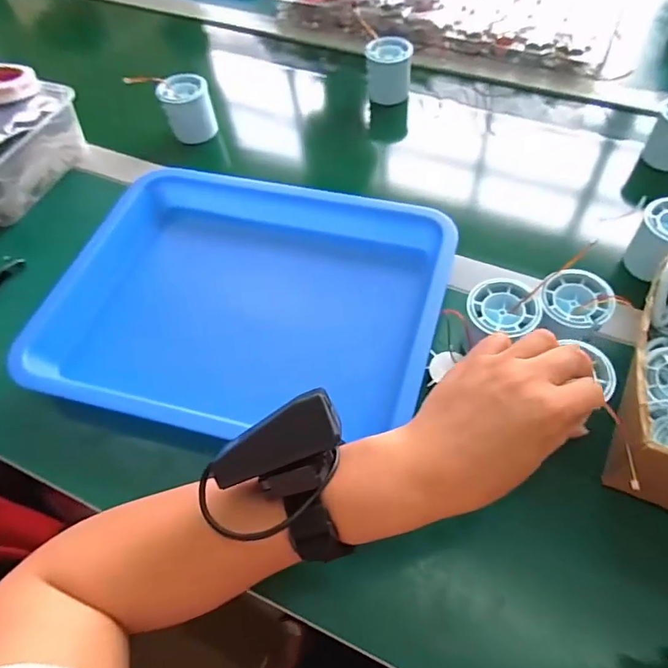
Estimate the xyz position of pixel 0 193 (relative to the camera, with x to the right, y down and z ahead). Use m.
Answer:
(-0.333, -0.137, 0.525)

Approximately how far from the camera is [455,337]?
380 mm

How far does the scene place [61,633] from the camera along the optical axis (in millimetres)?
238

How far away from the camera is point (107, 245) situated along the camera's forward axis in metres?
0.48

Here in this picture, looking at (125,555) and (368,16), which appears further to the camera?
(368,16)

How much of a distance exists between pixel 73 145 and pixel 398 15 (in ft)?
1.44

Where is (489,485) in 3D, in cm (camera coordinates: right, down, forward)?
(8.7, 8.5, 25.3)

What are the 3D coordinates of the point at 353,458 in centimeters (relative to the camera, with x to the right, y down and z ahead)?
(1.2, 7.2, 26.8)

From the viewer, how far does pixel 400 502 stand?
0.25 meters

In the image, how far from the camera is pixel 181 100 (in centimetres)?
57.9

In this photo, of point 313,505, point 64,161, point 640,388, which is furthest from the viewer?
point 64,161

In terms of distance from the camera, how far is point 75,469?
0.43 meters

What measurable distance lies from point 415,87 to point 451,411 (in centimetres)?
61.0

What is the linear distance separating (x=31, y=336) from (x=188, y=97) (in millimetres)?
323

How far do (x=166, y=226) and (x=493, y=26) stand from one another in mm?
481

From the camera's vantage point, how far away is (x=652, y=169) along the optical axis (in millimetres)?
518

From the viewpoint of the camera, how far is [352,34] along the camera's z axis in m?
0.71

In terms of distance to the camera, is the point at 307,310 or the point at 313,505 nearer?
the point at 313,505

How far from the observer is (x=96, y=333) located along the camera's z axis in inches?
17.98

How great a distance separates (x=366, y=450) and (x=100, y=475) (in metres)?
0.28

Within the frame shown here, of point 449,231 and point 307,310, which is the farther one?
point 307,310

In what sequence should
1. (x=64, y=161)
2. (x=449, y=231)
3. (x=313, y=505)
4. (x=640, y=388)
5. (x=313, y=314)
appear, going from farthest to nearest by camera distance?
(x=64, y=161)
(x=313, y=314)
(x=449, y=231)
(x=640, y=388)
(x=313, y=505)

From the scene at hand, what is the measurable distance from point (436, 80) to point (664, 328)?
49.4cm
